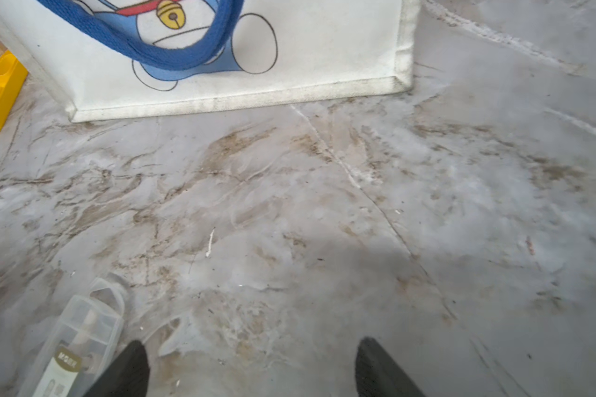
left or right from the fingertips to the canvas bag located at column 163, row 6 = left
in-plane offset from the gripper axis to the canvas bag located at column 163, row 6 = 6 centimeters to the left; 9 centimeters up
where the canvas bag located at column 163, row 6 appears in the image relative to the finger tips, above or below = above
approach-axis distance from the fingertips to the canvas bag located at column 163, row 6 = 16 centimeters
